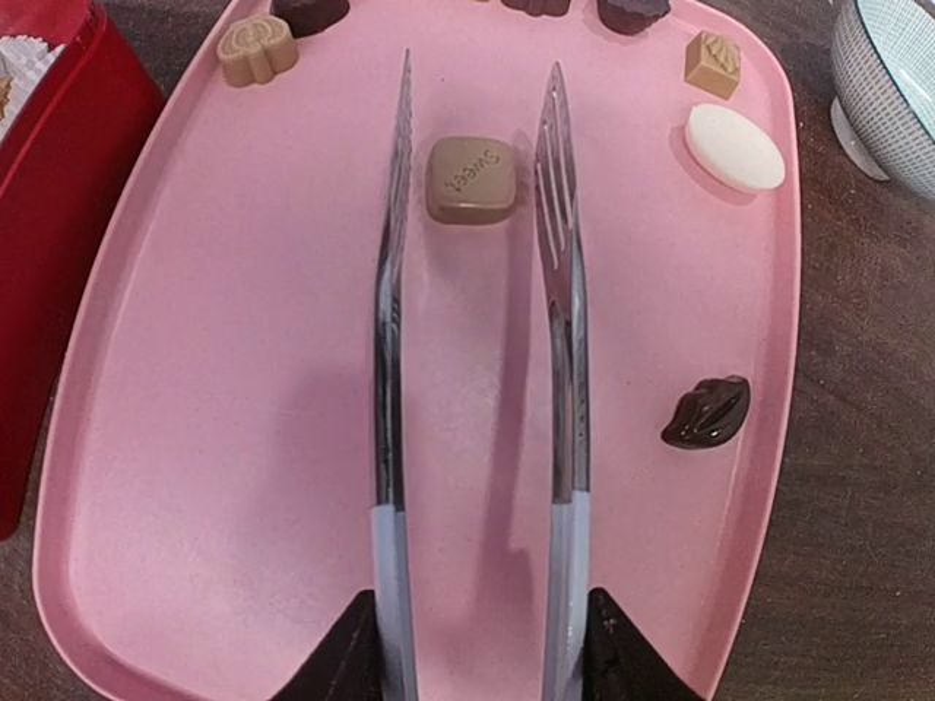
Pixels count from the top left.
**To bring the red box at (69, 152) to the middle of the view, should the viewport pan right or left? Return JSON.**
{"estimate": "left"}

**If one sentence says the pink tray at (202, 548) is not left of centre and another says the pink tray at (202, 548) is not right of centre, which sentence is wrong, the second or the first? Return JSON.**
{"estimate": "the first"}

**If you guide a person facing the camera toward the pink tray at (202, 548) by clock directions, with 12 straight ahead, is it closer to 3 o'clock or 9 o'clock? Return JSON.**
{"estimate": "3 o'clock"}

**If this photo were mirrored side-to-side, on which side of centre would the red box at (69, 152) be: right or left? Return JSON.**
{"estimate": "right"}

